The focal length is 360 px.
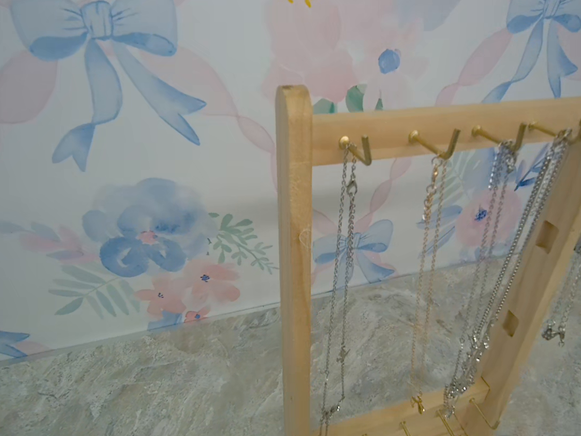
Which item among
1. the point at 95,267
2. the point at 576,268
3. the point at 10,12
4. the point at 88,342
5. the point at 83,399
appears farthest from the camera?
the point at 576,268

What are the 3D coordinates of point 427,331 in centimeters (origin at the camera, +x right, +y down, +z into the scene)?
(20.9, 16.2, 52.0)

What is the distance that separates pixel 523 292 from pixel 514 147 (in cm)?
14.5

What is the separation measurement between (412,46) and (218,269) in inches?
15.39

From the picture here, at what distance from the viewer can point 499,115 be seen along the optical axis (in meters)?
0.20

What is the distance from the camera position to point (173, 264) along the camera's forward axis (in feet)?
1.72

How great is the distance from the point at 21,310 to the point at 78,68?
309mm

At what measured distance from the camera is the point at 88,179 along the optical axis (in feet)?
1.46

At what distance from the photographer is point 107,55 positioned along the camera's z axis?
0.40m

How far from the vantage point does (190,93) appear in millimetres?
430

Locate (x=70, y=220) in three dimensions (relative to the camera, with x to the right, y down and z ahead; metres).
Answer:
(-0.263, 0.006, 0.462)

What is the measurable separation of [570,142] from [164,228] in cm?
44.7

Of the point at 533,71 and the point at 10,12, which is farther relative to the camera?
the point at 533,71

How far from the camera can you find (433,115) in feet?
0.62

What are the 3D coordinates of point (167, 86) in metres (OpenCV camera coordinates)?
(-0.133, -0.133, 0.421)

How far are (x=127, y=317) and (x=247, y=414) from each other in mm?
236

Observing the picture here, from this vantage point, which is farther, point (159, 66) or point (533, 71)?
point (533, 71)

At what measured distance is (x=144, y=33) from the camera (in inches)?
15.59

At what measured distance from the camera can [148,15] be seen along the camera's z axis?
39.0cm

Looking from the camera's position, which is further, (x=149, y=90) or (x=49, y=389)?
(x=49, y=389)

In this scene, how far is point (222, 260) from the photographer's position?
543 mm

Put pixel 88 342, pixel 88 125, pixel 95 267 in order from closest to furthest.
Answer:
pixel 88 125, pixel 95 267, pixel 88 342

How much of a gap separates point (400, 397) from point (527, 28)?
497 millimetres
